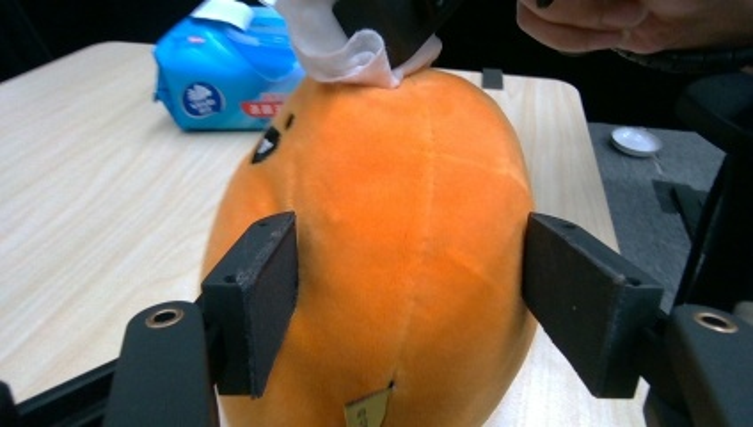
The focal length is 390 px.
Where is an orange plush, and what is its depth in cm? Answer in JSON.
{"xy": [391, 164], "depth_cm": 8.5}
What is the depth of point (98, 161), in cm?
30.2
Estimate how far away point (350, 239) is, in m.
0.08
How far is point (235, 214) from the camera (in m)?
0.11
